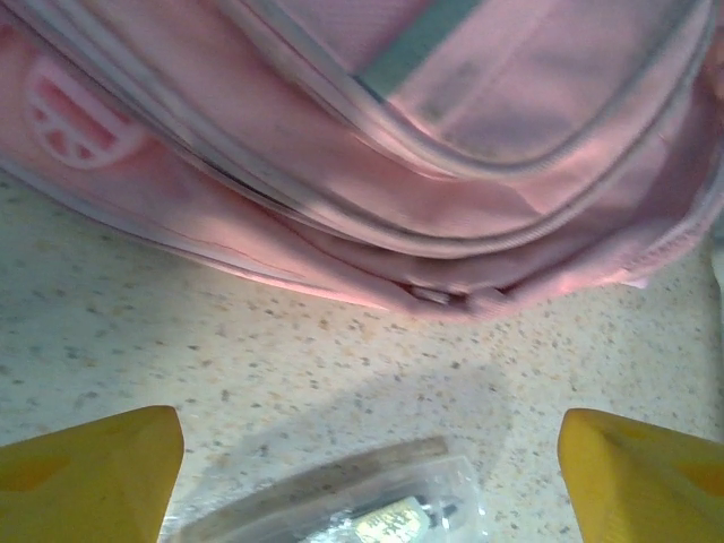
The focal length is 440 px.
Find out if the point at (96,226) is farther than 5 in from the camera yes
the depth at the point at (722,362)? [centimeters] 28.4
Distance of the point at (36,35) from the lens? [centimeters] 11.3
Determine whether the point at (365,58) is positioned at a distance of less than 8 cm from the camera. no
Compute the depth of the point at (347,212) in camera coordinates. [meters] 0.126
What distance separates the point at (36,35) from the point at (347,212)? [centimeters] 9.3
